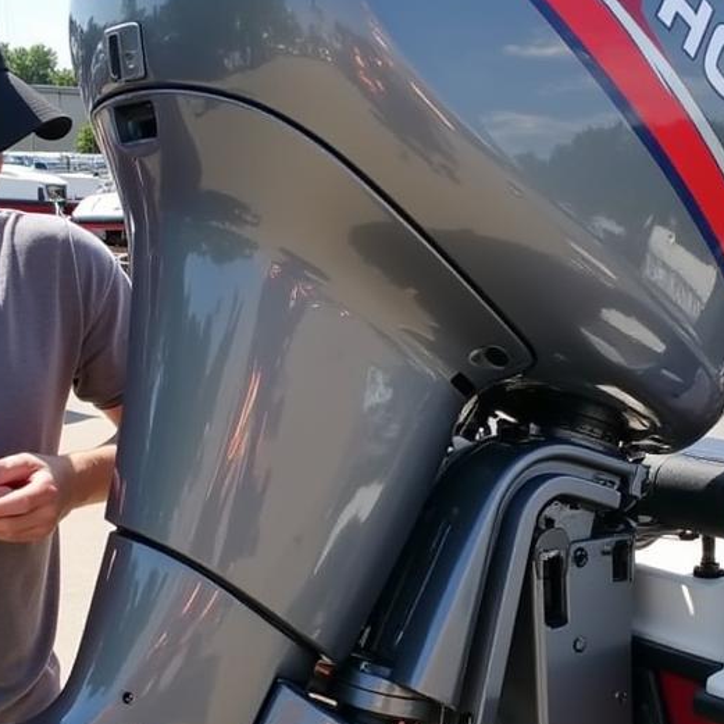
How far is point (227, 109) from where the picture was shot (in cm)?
131

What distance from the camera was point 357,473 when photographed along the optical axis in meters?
1.32

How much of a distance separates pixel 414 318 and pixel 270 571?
0.25 meters

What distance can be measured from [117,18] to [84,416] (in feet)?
26.5

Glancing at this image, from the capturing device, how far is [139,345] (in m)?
1.40

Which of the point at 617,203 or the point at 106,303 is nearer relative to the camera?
the point at 617,203

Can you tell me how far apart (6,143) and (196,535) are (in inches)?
22.6

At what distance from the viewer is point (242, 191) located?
4.34 feet

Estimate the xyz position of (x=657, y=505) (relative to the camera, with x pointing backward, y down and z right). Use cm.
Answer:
(-153, 14, 30)

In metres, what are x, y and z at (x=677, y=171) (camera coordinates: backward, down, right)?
(-1.38, -0.17, 0.28)

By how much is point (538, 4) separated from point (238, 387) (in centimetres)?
41

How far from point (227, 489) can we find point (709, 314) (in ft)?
1.59

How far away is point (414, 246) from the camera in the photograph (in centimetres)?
131

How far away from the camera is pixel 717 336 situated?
1442 mm

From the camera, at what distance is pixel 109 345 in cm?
196

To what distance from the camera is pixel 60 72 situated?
239 feet

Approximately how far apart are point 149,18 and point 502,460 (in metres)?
0.49

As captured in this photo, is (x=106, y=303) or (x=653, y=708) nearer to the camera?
(x=653, y=708)

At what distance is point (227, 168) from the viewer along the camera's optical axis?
52.2 inches

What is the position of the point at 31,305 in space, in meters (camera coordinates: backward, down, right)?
(-1.87, -0.07, -0.40)

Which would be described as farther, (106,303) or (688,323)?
(106,303)
